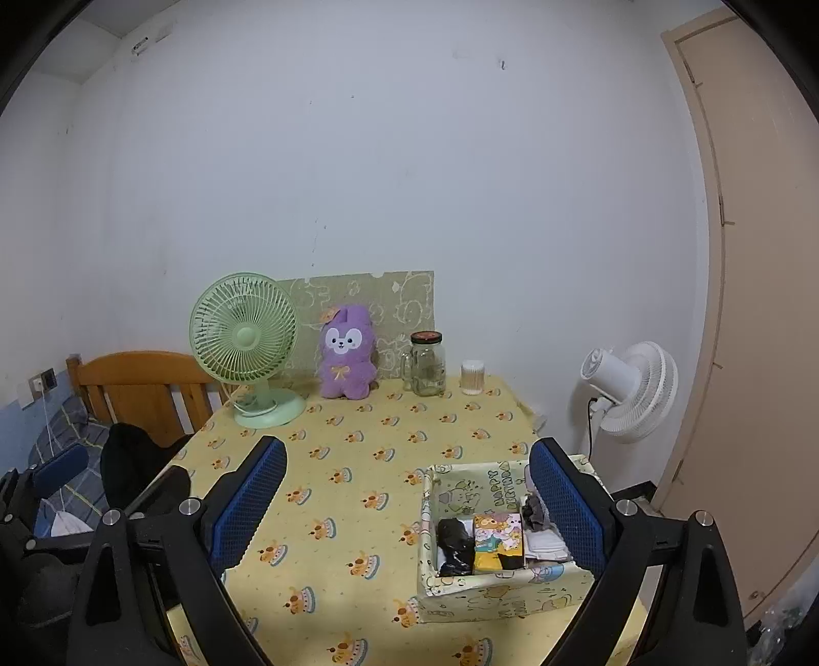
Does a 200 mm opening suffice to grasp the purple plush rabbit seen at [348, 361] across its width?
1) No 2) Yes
2
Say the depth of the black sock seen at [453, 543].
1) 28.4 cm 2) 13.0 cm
1
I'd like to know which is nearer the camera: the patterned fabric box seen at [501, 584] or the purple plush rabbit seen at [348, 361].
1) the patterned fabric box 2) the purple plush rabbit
1
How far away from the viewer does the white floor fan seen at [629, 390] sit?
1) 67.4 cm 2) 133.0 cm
1
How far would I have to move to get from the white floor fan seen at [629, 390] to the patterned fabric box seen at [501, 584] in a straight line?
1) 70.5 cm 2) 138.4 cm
1
